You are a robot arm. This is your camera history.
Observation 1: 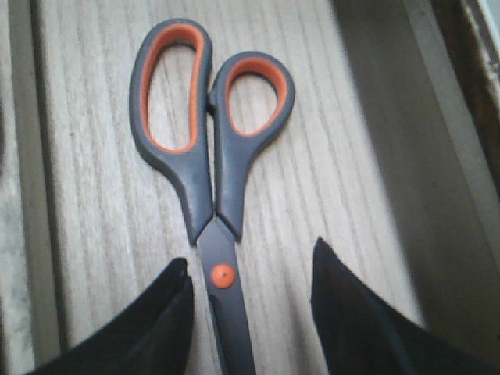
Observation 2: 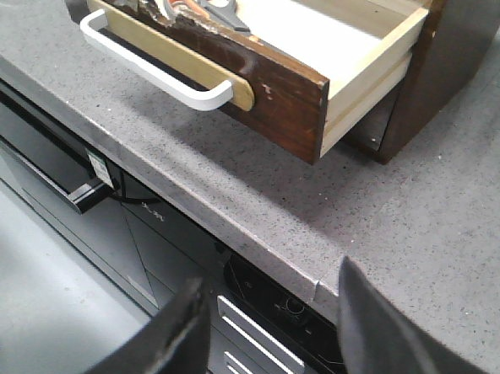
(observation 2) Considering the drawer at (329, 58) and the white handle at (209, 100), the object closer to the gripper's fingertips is the white handle.
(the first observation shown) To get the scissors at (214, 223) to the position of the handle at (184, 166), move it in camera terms 1.3 centimeters left, 2.5 centimeters up and 0.1 centimeters forward.
